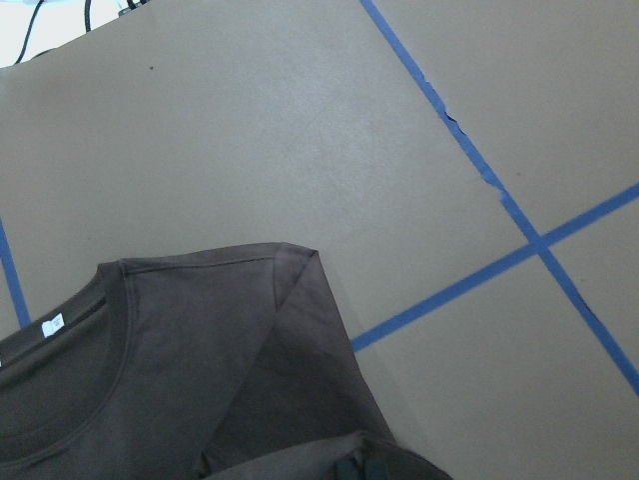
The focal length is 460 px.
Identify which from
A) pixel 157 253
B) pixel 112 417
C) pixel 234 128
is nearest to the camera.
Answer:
pixel 112 417

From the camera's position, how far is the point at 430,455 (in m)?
0.317

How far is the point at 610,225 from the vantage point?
354 mm

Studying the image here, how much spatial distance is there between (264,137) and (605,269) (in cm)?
29.3

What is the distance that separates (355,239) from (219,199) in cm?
12.3

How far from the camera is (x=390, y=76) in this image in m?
0.415

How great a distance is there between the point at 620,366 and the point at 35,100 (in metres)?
0.551

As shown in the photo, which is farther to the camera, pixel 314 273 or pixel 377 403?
pixel 314 273

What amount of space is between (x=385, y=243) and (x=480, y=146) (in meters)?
0.116

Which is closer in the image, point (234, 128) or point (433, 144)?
point (433, 144)

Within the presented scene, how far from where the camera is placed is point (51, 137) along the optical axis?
0.433m

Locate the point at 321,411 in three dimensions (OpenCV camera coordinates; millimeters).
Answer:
(1, 124, 332)

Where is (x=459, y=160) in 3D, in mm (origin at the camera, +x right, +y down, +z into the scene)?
(115, -65, 383)

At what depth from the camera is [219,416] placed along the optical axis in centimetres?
33.9

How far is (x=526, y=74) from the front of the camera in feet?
1.318

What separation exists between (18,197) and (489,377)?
425 millimetres

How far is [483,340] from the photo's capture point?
13.28 inches

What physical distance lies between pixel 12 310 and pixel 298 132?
282 millimetres

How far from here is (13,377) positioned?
363mm

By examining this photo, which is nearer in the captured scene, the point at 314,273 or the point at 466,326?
the point at 466,326

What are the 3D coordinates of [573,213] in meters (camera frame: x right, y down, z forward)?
(0.197, -0.019, 0.360)

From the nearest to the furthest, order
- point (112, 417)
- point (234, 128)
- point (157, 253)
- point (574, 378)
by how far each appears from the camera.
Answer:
point (574, 378)
point (112, 417)
point (157, 253)
point (234, 128)

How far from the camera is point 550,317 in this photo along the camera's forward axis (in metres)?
0.337
